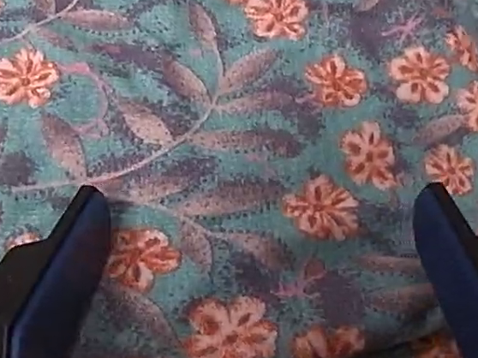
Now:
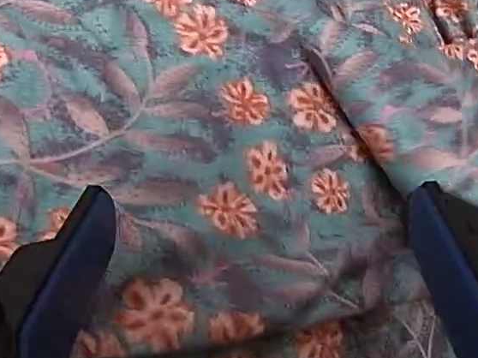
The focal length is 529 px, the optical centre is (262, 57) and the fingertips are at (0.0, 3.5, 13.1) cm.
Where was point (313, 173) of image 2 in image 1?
[426, 152]
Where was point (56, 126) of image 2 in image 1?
[114, 140]
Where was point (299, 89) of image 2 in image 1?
[400, 57]
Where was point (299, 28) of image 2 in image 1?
out of view
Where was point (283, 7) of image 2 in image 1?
out of view
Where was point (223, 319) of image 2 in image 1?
[311, 337]
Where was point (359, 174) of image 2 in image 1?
out of view
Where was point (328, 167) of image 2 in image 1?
[444, 142]
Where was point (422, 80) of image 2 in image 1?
out of view
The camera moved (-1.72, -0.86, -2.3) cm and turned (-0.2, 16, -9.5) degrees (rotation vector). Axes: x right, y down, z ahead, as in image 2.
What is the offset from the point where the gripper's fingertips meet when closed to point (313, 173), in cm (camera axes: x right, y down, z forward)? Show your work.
In image 1: (426, 152)
Lens distortion: small
With the camera's turn undone = (426, 152) rotated by (0.2, -16, 9.5) degrees = (257, 159)
Disparity in x = 257 - 313 = -56 px
Pixels from centre = 257 - 262 = -5 px
Depth = (focal length * move right - pixels from centre * move ahead) / disparity = (529 * (-1.72) - (-5) * (-2.3)) / (-56) = (-909.88 - 11.5) / (-56) = -921.38 / (-56) = 16.5 cm
Right of the camera = (x - centre x) * depth / focal length = (313 - 262) * 16.5 / 529 = 1.6 cm
Down from the camera = (y - centre y) * depth / focal length = (173 - 57) * 16.5 / 529 = 3.6 cm
Offset = (right, down, depth) - fingertips = (1.6, 3.6, 16.5) - (0.0, 3.5, 13.1) = (1.6, 0.1, 3.4) cm
Between the fingers? no
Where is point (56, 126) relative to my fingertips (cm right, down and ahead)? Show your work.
In image 1: (114, 140)
Lens distortion: large, but it has little effect on this depth
With the camera's turn undone = (114, 140) rotated by (0.2, -16, 9.5) degrees = (-77, 107)
Disparity in x = -77 - 56 = -133 px
Pixels from centre = -77 - 262 = -339 px
Depth = (focal length * move right - pixels from centre * move ahead) / disparity = (529 * (-1.72) - (-339) * (-2.3)) / (-133) = (-909.88 - 779.7) / (-133) = -1689.58 / (-133) = 12.7 cm
Right of the camera ~ -5.2 cm
Down from the camera ~ 1.8 cm
Offset = (right, down, depth) - fingertips = (-5.2, 1.8, 12.7) - (0.0, 3.5, 13.1) = (-5.2, -1.7, -0.4) cm
Between the fingers? no
